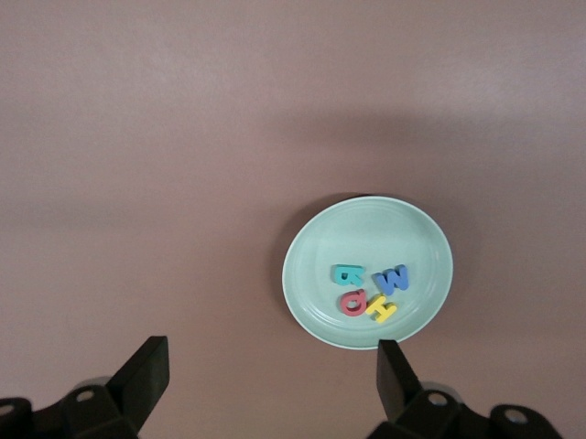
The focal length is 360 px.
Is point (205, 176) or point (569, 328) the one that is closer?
point (205, 176)

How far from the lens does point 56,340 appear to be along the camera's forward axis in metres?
0.461

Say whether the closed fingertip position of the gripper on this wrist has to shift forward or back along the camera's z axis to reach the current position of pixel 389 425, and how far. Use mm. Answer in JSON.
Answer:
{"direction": "back", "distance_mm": 77}

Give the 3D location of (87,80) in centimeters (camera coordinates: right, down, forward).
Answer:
(-21.5, -14.7, 36.3)

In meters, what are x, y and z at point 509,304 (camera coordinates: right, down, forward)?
(0.281, 0.106, 0.463)

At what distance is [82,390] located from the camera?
0.108 m

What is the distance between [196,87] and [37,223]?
0.246 meters

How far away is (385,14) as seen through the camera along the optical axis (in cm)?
35.1

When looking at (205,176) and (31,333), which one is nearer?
(205,176)

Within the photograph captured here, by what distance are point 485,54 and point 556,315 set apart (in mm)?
352

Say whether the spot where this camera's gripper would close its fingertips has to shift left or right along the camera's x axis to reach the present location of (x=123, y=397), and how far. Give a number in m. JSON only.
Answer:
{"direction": "left", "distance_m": 0.046}

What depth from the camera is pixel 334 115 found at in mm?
381

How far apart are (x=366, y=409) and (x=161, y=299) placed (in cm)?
33.0

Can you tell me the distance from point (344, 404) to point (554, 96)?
46.9 cm

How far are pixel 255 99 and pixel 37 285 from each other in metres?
0.352

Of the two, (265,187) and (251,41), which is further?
(265,187)

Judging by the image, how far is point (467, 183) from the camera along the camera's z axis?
410 mm

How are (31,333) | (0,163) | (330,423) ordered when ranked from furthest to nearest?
1. (330,423)
2. (31,333)
3. (0,163)

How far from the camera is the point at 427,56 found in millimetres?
365

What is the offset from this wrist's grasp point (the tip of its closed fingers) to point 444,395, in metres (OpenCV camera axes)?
(0.055, -0.011, -0.059)

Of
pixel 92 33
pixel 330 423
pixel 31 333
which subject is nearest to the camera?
pixel 92 33

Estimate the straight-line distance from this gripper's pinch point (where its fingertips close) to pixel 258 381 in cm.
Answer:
36.5

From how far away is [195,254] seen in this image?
0.428 metres

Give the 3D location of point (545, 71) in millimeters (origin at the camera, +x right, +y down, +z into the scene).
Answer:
(265, -161, 373)

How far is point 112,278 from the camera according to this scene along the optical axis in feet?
1.427

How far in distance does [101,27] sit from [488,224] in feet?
1.558

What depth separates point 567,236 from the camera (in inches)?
17.11
